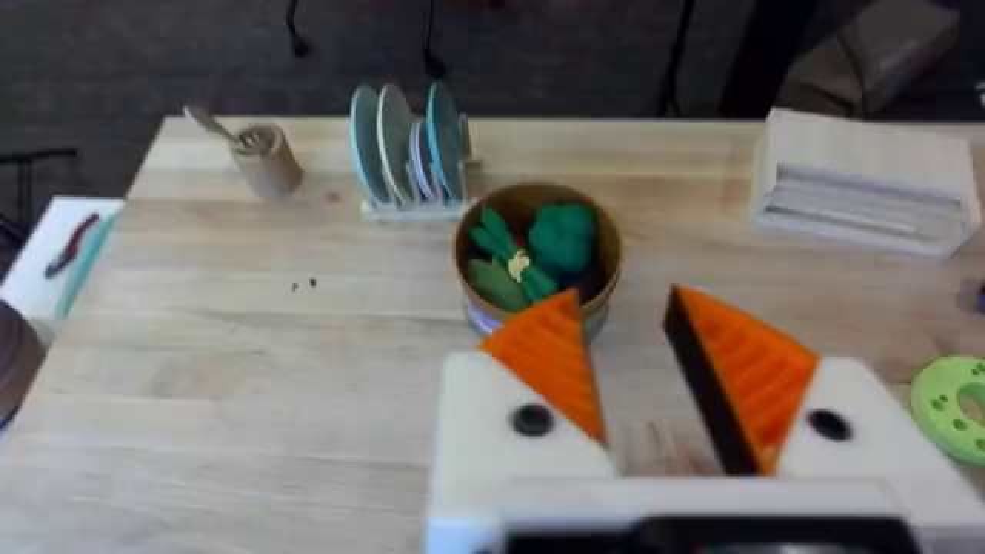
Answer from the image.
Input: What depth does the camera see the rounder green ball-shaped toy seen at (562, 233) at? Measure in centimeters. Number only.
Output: 46.4
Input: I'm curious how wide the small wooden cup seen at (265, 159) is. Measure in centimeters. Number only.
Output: 5.7
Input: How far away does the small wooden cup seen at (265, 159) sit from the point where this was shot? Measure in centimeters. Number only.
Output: 59.0
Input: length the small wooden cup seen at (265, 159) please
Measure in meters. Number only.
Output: 0.081
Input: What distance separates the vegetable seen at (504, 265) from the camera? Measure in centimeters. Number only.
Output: 49.2
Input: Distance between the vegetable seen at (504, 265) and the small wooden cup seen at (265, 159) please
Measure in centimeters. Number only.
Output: 29.1
